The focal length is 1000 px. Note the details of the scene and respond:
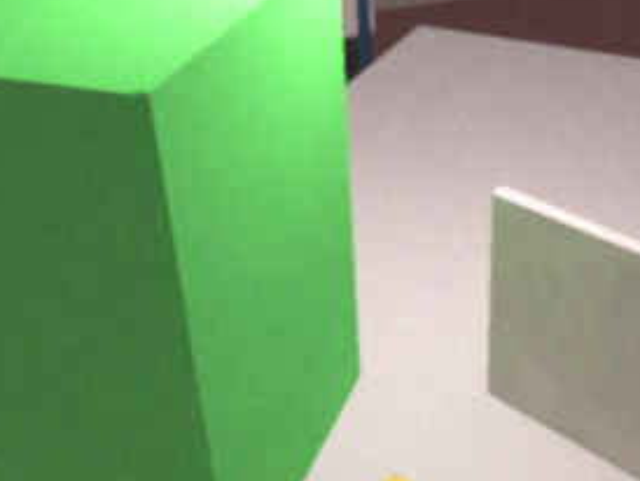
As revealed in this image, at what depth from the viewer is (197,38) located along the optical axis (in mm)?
665

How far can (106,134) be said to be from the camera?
2.045 ft

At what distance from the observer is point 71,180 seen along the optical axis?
0.66 meters

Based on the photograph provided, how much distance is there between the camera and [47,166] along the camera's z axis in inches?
25.91

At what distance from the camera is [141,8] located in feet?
2.37

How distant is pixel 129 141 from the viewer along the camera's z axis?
0.62 m

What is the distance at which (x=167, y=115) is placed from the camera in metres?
0.62
